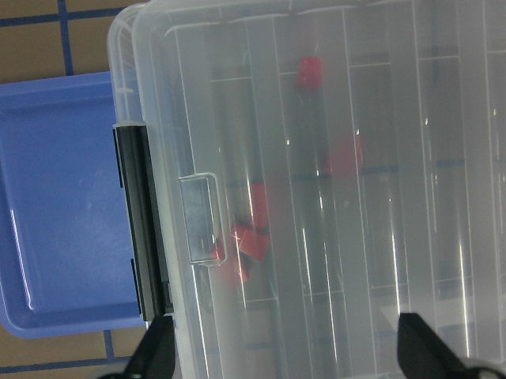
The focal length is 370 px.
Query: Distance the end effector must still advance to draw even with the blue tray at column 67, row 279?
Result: 32.9 centimetres
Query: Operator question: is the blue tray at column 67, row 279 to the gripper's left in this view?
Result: Yes
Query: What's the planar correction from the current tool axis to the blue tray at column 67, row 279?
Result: Left by 27.1 centimetres; down by 10.2 centimetres
